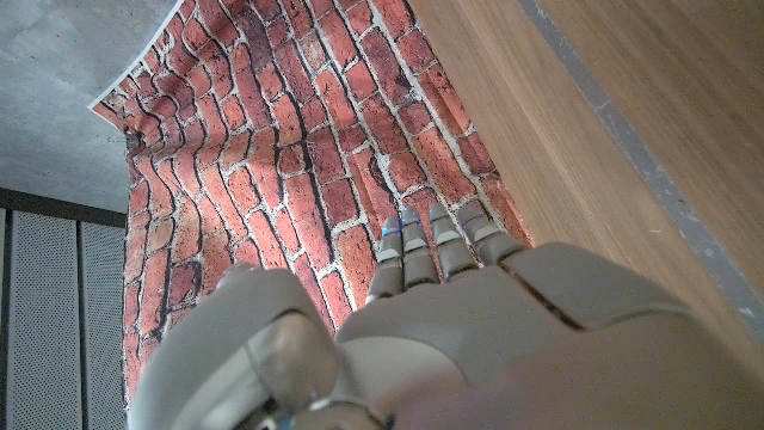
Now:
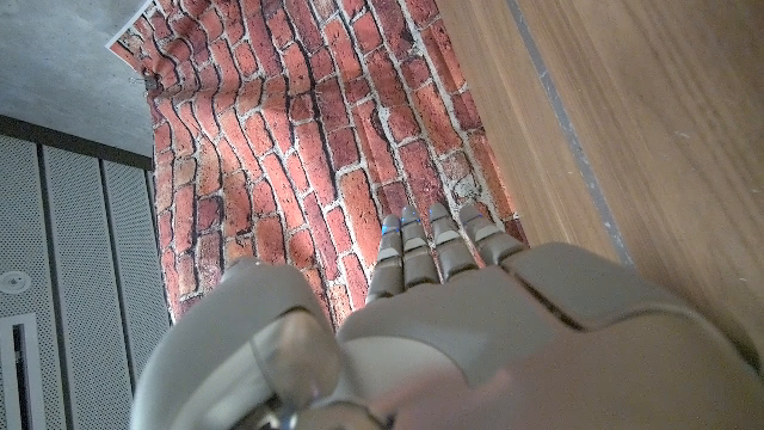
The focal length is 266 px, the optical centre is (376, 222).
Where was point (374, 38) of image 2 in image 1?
[368, 86]
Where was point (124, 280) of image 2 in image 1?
[91, 357]
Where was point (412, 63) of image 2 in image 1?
[410, 108]
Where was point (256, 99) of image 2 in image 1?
[242, 153]
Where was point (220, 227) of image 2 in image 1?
[195, 300]
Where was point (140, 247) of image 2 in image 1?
[114, 316]
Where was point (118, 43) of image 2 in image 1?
[102, 104]
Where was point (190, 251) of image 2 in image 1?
[157, 333]
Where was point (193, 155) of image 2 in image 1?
[172, 216]
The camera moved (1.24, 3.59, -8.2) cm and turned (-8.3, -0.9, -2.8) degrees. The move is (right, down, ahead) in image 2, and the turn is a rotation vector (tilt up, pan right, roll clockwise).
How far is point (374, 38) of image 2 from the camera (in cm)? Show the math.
Same point in image 1: (368, 86)
Lens distortion: small, but non-square pixels can throw off triangulation
Depth ≈ 66.9 cm
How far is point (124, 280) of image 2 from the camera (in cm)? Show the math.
Same point in image 1: (91, 357)
Lens distortion: small, but non-square pixels can throw off triangulation
Depth ≈ 120.8 cm
